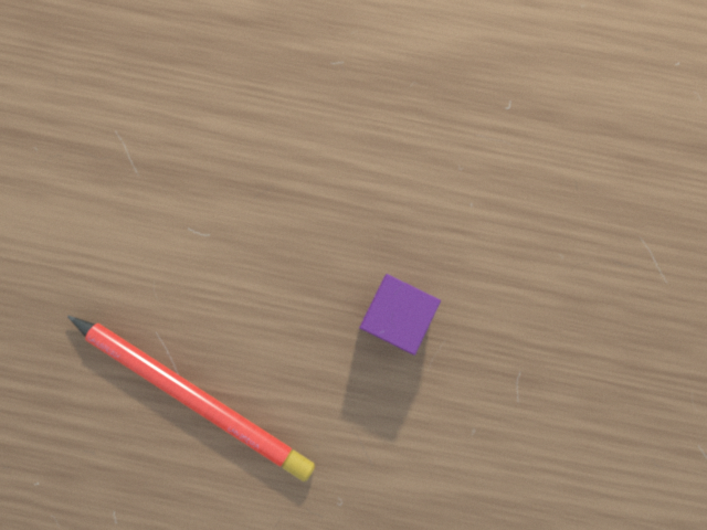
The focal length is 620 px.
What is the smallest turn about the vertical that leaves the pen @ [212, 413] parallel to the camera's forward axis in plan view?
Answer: Approx. 60 deg
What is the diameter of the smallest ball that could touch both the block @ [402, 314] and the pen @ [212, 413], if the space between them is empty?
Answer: Approx. 6 cm
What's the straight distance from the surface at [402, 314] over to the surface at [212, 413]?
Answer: Approx. 9 cm
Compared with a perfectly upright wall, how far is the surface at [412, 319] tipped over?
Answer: Approx. 90 deg
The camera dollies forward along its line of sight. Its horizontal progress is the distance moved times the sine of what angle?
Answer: Approx. 5 deg
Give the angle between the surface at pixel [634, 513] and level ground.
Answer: Approx. 0 deg
